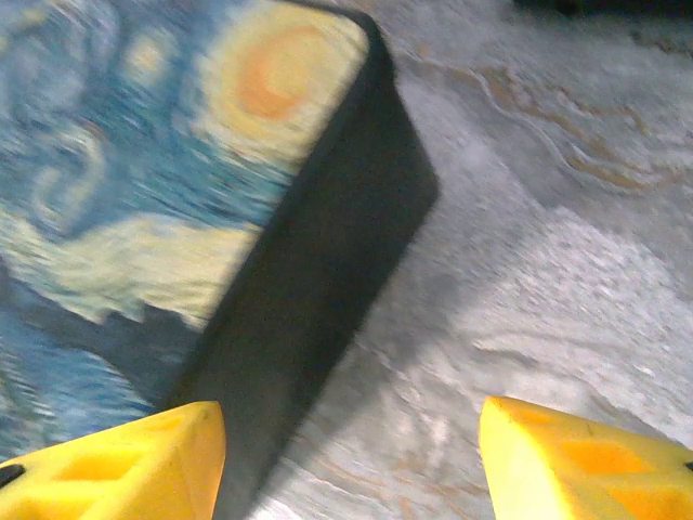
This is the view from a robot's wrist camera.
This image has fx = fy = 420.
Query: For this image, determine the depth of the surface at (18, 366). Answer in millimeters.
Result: ~114 mm
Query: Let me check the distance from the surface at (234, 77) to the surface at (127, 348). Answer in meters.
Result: ~0.072 m
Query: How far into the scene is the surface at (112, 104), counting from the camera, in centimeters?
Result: ~12.5 cm
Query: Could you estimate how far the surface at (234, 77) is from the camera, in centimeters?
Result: ~10.7 cm
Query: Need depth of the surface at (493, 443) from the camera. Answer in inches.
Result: ~3.4 in
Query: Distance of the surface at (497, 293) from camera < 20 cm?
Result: yes
